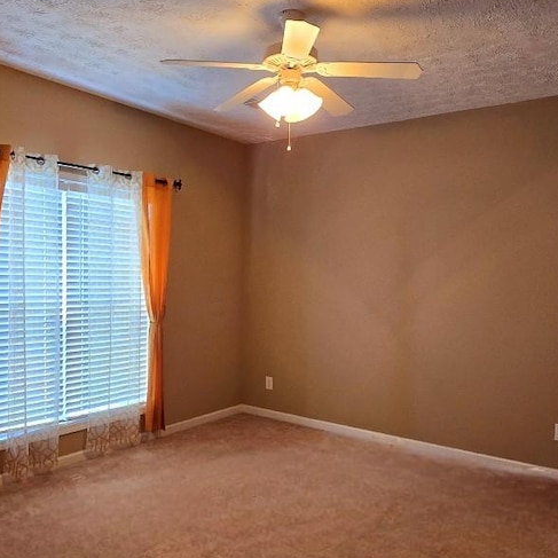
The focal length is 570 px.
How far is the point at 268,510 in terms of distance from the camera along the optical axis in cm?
324

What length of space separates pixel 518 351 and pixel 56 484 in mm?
3268

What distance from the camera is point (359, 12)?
2.77 metres

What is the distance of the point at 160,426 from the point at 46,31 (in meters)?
2.92

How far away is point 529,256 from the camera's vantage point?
4.00 meters

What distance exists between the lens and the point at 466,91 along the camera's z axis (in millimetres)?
3878

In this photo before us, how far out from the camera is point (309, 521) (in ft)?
10.2

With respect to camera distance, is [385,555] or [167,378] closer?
[385,555]

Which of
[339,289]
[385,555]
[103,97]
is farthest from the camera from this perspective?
[339,289]

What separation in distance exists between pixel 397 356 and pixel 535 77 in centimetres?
222

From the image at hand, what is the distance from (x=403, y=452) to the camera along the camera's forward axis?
14.3 feet

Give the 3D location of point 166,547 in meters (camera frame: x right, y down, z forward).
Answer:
(-0.56, 1.34, 2.78)

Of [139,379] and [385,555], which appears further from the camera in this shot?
[139,379]

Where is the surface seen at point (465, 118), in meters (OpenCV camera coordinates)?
(1.39, -1.19, 4.29)

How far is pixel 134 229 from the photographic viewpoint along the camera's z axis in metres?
4.35

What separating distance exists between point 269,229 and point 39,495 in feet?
9.81

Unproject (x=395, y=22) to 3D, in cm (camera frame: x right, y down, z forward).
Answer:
(58, -128, 289)

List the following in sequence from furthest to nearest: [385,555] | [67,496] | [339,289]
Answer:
1. [339,289]
2. [67,496]
3. [385,555]

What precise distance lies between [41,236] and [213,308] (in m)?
1.84

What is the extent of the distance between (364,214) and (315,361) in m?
1.36

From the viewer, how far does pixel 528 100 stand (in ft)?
13.2

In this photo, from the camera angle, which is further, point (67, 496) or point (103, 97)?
point (103, 97)

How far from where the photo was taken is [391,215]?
15.2 ft
